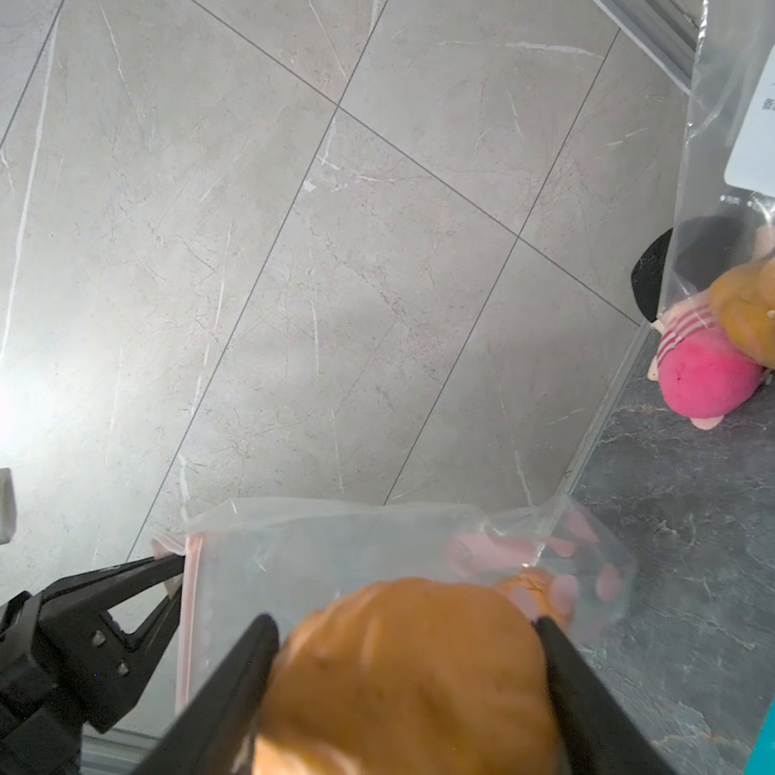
**If the gripper pulled the pink plush doll sideways toward itself, which way would the pink plush doll slide, right or left, from the camera's view?**
Left.

**Could the gripper sweep through the whole right half of the photo and hit the pink plush doll?**
Yes.

